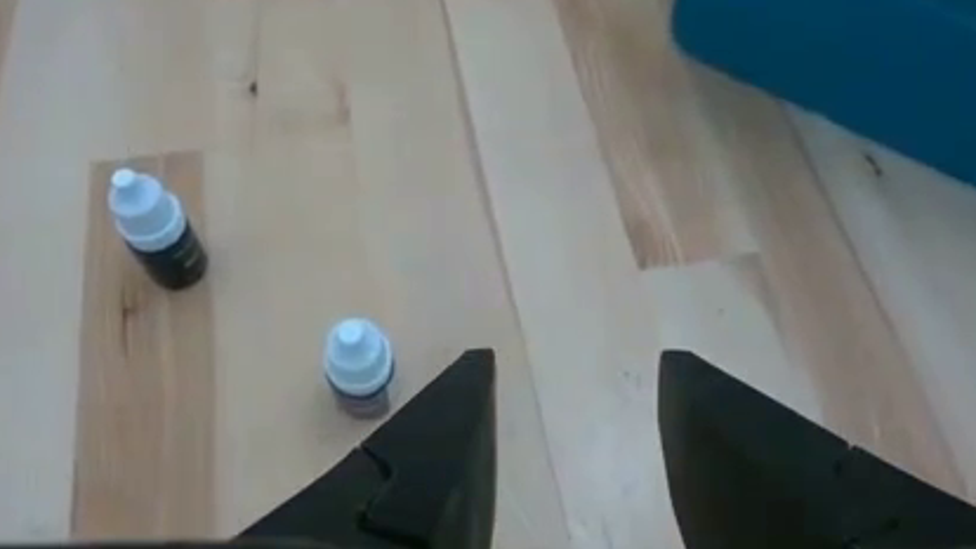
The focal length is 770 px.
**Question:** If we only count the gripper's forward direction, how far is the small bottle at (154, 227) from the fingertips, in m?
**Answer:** About 0.107m

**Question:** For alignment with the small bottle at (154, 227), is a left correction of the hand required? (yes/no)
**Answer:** Yes

